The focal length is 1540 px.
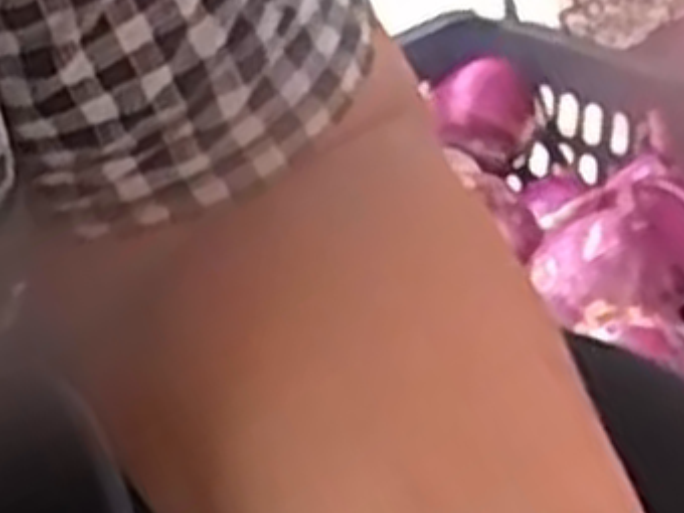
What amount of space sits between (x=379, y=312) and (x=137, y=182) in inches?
2.30

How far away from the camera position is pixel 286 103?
1.078 feet

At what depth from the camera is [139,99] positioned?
30.9 centimetres

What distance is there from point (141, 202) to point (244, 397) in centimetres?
4.9

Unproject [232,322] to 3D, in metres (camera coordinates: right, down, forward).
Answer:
(-0.024, 0.014, 0.332)

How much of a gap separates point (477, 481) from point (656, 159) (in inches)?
26.81

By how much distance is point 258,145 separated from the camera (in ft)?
1.090

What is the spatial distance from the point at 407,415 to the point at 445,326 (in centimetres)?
2.4

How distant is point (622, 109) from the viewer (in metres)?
1.000

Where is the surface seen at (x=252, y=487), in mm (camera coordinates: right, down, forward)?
(-18, 46, 309)

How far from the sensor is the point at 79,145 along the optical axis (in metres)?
0.318

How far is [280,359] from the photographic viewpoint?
32.2 centimetres

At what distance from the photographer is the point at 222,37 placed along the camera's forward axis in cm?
31.1

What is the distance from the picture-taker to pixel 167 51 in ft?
1.003

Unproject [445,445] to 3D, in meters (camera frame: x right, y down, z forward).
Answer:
(0.019, 0.035, 0.290)

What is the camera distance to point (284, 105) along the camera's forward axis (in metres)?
0.329
